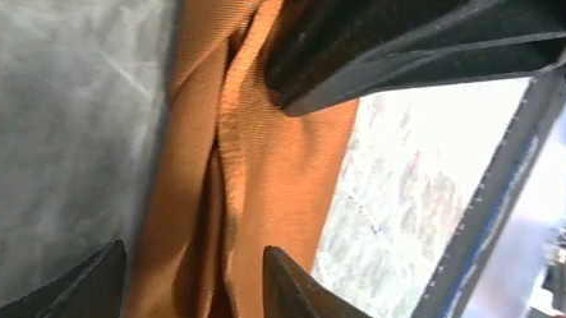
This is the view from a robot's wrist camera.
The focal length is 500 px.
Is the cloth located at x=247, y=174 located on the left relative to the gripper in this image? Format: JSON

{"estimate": false}

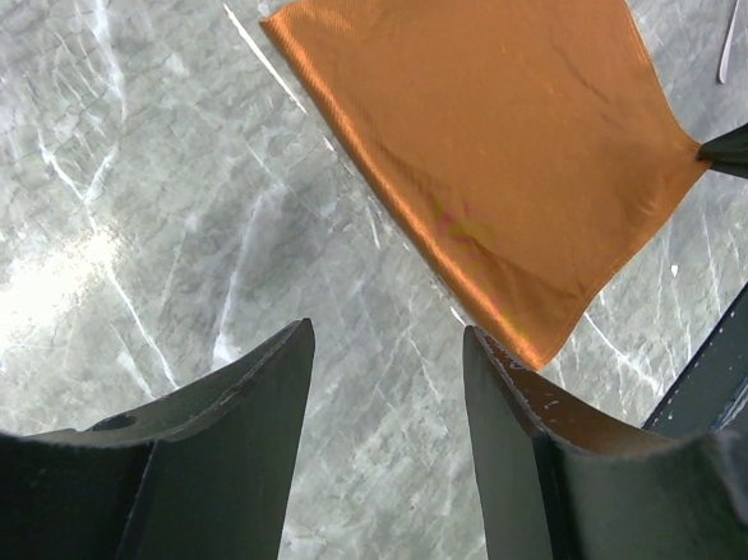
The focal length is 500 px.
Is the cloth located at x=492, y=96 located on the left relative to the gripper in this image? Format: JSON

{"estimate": false}

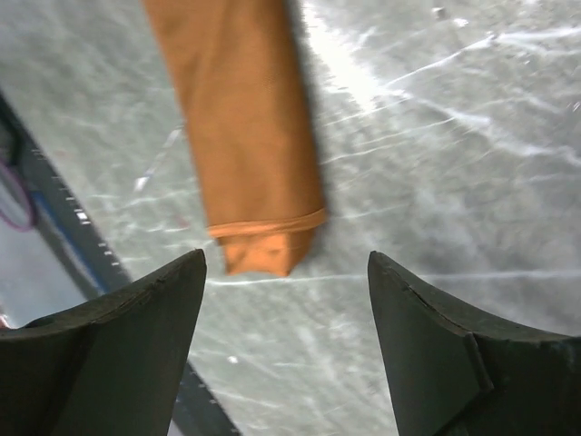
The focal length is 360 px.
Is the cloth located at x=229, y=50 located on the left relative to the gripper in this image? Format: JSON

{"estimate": true}

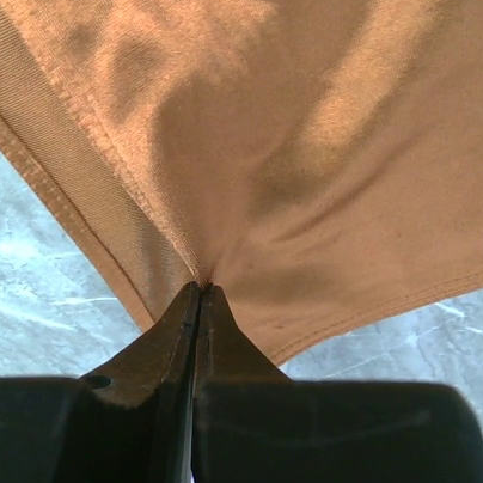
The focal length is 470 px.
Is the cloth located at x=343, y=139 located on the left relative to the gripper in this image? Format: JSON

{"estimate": false}

